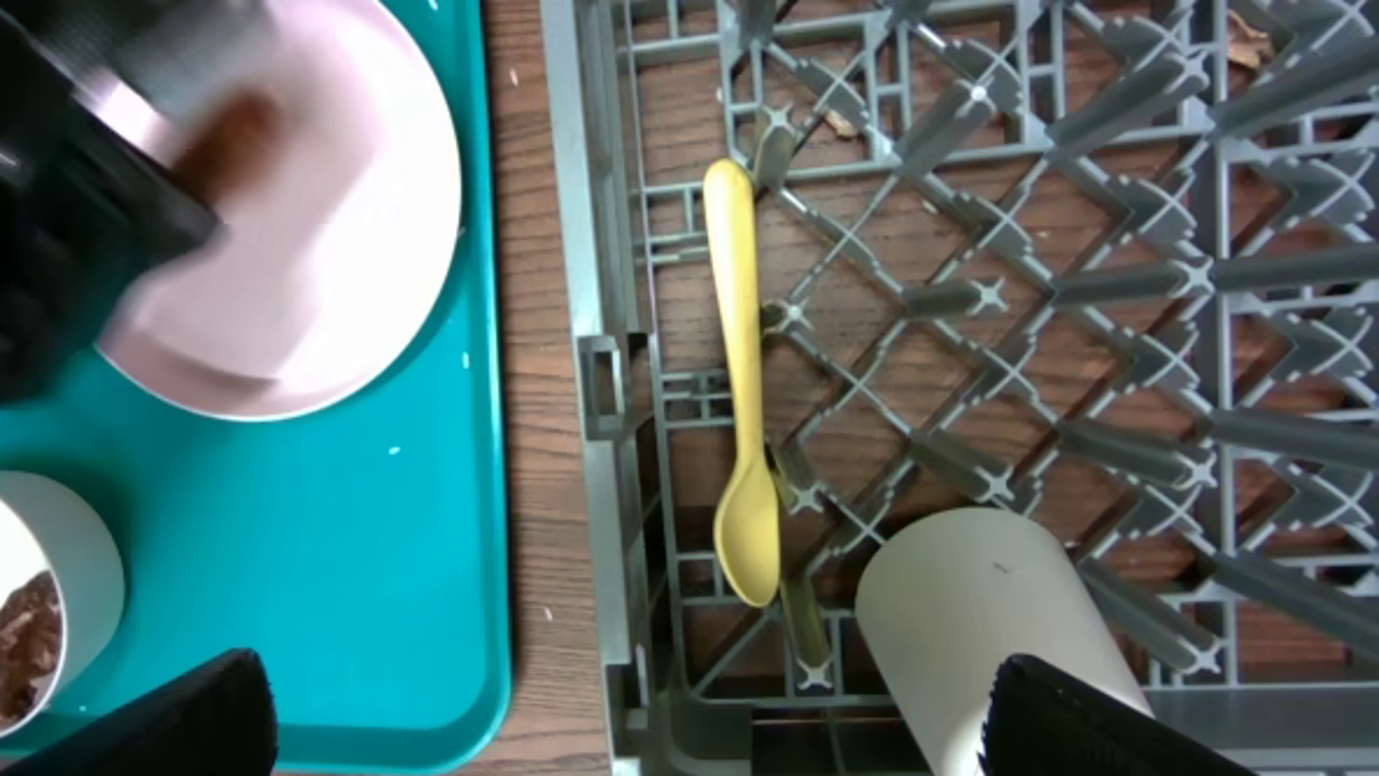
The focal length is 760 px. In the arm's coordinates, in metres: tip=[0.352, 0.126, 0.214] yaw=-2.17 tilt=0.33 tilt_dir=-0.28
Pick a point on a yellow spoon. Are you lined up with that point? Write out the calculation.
Yellow spoon: pixel (751, 499)
Going straight down, the gripper lands at: (686, 442)
Offset right in the image ≈ 0.025 m
Offset up in the image ≈ -0.015 m
Image right, in the arm's axes = (cos(yaw), sin(yaw)) = (cos(-2.17), sin(-2.17)) = (-0.564, -0.826)
Image up, in the arm's axes = (-sin(yaw), cos(yaw)) = (0.826, -0.564)
Move = offset right * image right + offset up * image up = 0.025 * (-0.564, -0.826) + (-0.015) * (0.826, -0.564) = (-0.026, -0.012) m
Goal = tip + move = (0.352, 0.126) + (-0.026, -0.012) = (0.326, 0.114) m
Length of the move = sqrt((-0.026)^2 + (-0.012)^2) = 0.029 m
Lined up (within 0.02 m)? 0.029 >= 0.02, so no
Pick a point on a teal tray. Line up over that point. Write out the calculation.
Teal tray: pixel (310, 527)
Going straight down, the gripper lands at: (686, 442)
Offset right in the image ≈ -0.166 m
Offset up in the image ≈ -0.043 m
Image right, in the arm's axes = (cos(yaw), sin(yaw)) = (cos(-2.17), sin(-2.17)) = (-0.564, -0.826)
Image up, in the arm's axes = (-sin(yaw), cos(yaw)) = (0.826, -0.564)
Move = offset right * image right + offset up * image up = -0.166 * (-0.564, -0.826) + (-0.043) * (0.826, -0.564) = (0.058, 0.161) m
Goal = tip + move = (0.352, 0.126) + (0.058, 0.161) = (0.410, 0.287) m
Length of the move = sqrt(0.058^2 + 0.161^2) = 0.171 m
Lined up before moving (within 0.02 m)? 0.171 >= 0.02, so no
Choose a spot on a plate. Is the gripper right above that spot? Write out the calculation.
Plate: pixel (269, 325)
Going straight down, the gripper lands at: (686, 442)
Offset right in the image ≈ -0.181 m
Offset up in the image ≈ 0.046 m
Image right, in the arm's axes = (cos(yaw), sin(yaw)) = (cos(-2.17), sin(-2.17)) = (-0.564, -0.826)
Image up, in the arm's axes = (-sin(yaw), cos(yaw)) = (0.826, -0.564)
Move = offset right * image right + offset up * image up = -0.181 * (-0.564, -0.826) + 0.046 * (0.826, -0.564) = (0.140, 0.124) m
Goal = tip + move = (0.352, 0.126) + (0.140, 0.124) = (0.492, 0.250) m
Length of the move = sqrt(0.140^2 + 0.124^2) = 0.187 m
Lined up (within 0.02 m)? 0.187 >= 0.02, so no
